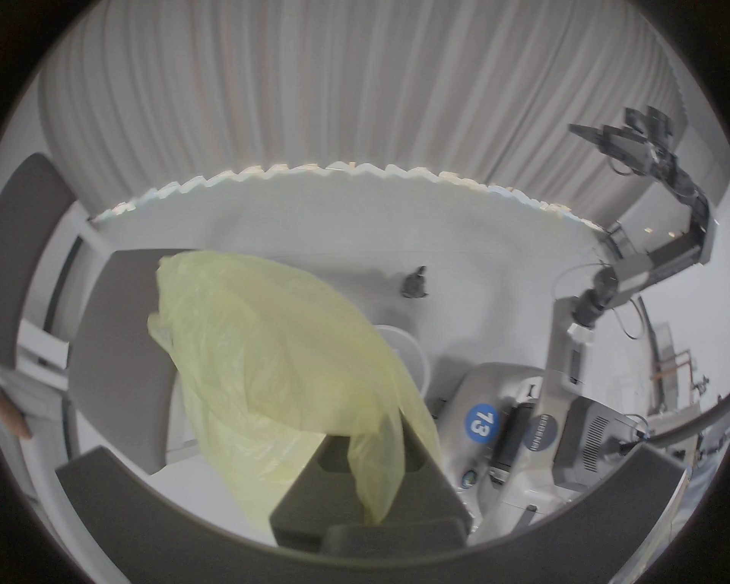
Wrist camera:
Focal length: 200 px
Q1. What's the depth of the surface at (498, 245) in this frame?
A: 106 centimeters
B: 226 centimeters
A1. A: 106 centimeters

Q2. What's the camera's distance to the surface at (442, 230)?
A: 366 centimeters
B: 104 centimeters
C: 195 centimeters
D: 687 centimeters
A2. B: 104 centimeters

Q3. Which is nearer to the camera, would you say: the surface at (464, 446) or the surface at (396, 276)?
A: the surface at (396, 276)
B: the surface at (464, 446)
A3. B: the surface at (464, 446)

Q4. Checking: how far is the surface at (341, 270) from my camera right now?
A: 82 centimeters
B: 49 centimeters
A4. A: 82 centimeters

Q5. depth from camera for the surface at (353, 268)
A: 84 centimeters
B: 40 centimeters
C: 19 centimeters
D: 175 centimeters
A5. A: 84 centimeters

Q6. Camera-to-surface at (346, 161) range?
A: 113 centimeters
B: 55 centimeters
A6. A: 113 centimeters

